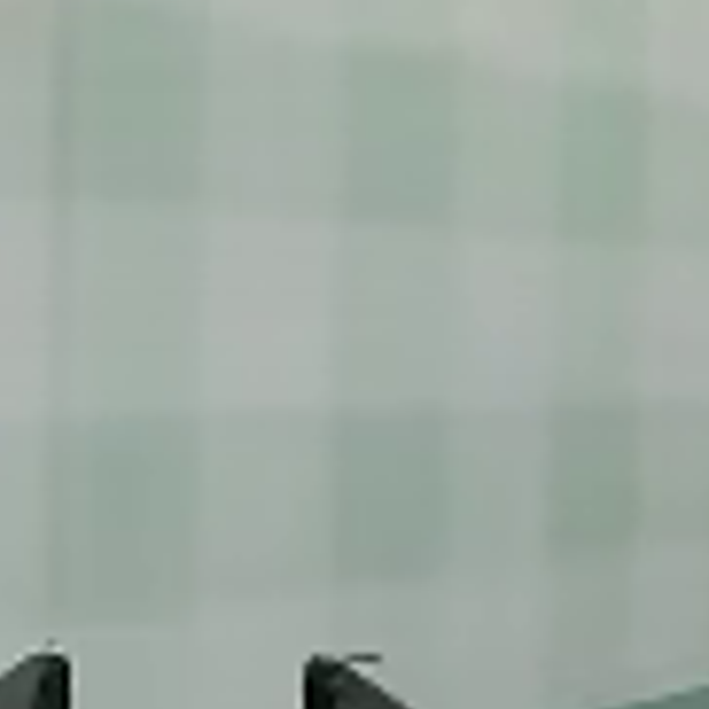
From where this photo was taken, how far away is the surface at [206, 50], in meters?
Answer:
0.362 metres
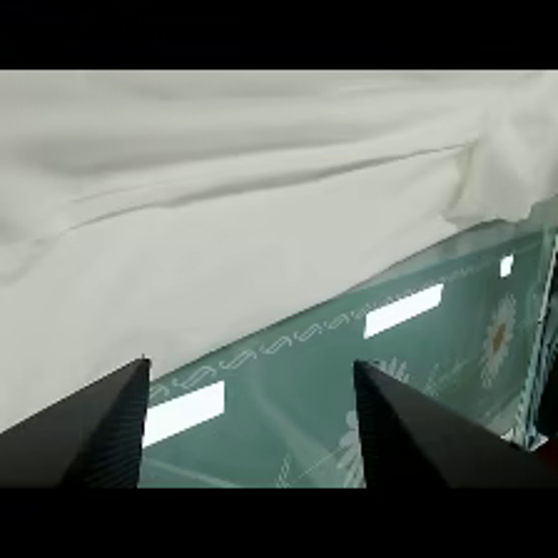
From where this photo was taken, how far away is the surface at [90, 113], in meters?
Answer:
0.234 metres
